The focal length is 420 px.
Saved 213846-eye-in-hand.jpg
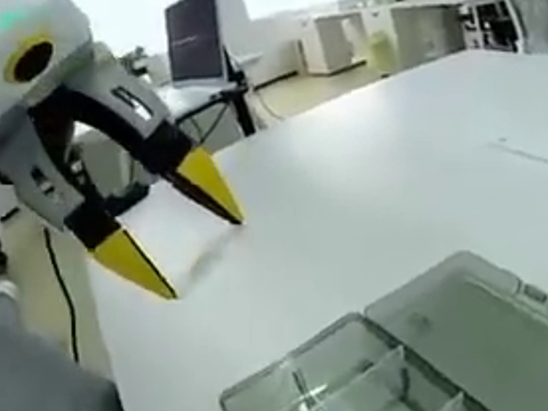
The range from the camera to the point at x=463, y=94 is 79.3 cm.
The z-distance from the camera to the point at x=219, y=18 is 83.4 cm.
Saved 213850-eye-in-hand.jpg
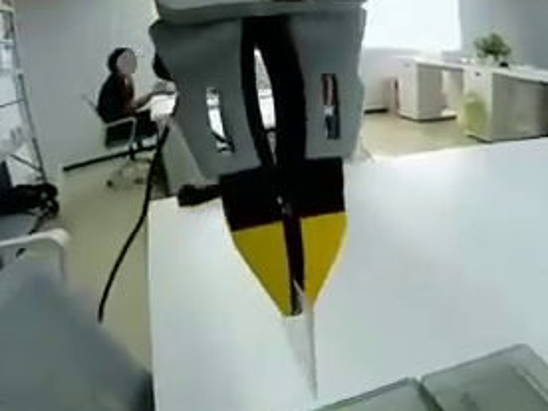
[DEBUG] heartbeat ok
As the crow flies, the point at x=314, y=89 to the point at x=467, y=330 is 32.6 cm.
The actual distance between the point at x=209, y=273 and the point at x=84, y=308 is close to 22.3 cm.
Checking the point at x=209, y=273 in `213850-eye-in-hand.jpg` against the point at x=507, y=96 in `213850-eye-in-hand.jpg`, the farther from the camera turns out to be the point at x=507, y=96 in `213850-eye-in-hand.jpg`.
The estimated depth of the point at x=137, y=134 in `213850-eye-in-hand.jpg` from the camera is 356.3 cm.
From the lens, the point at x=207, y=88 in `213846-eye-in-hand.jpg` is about 95.8 cm away.
